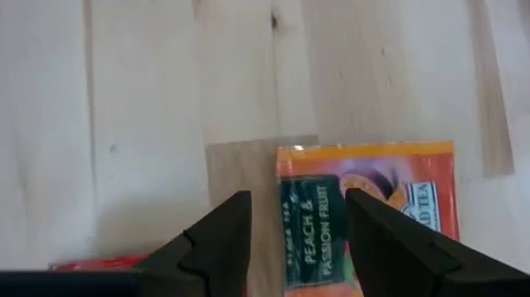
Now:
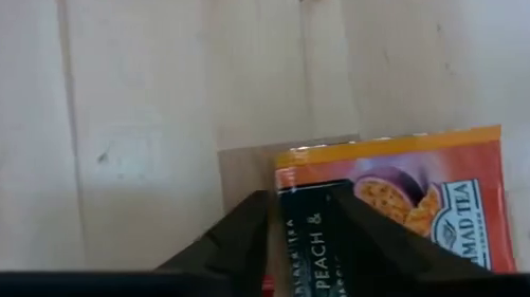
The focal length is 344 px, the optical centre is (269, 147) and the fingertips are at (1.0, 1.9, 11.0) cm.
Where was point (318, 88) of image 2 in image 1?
[286, 100]
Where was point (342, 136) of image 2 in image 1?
[304, 136]
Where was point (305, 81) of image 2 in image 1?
[275, 96]
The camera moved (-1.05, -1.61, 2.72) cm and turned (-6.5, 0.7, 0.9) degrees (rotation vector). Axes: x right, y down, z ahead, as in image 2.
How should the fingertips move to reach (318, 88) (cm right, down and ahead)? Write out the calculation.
Same point in image 1: (286, 100)
Lens distortion: small
Without the rotation = (286, 100) rotated by (6.5, -0.7, -0.9) degrees = (281, 59)
Shift in x = 281 - 318 = -37 px
Pixels from centre = 281 - 269 = 12 px
Depth = (focal length · move right - pixels from centre · move ahead) / shift = (344 · (-1.05) - 12 · 2.72) / (-37) = (-361.2 - 32.64) / (-37) = -393.84 / (-37) = 10.6 cm
Right of the camera = (x - centre x) · depth / focal length = (318 - 269) · 10.6 / 344 = 1.5 cm
Down from the camera = (y - centre y) · depth / focal length = (88 - 147) · 10.6 / 344 = -1.8 cm
From the fingertips = (right, down, depth) - fingertips = (1.5, -1.8, 10.6) - (1.0, 1.9, 11.0) = (0.5, -3.7, -0.4) cm
If I closed now, would that point be between the fingertips? no
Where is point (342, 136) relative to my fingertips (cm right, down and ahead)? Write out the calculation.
Same point in image 1: (304, 136)
Lens distortion: small
Without the rotation = (304, 136) rotated by (6.5, -0.7, -0.9) degrees = (300, 96)
Shift in x = 300 - 342 = -42 px
Pixels from centre = 300 - 269 = 31 px
Depth = (focal length · move right - pixels from centre · move ahead) / shift = (344 · (-1.05) - 31 · 2.72) / (-42) = (-361.2 - 84.32) / (-42) = -445.52 / (-42) = 10.6 cm
Right of the camera = (x - centre x) · depth / focal length = (342 - 269) · 10.6 / 344 = 2.2 cm
Down from the camera = (y - centre y) · depth / focal length = (136 - 147) · 10.6 / 344 = -0.3 cm
From the fingertips = (right, down, depth) - fingertips = (2.2, -0.3, 10.6) - (1.0, 1.9, 11.0) = (1.2, -2.2, -0.4) cm
If I closed now, would that point be between the fingertips? no
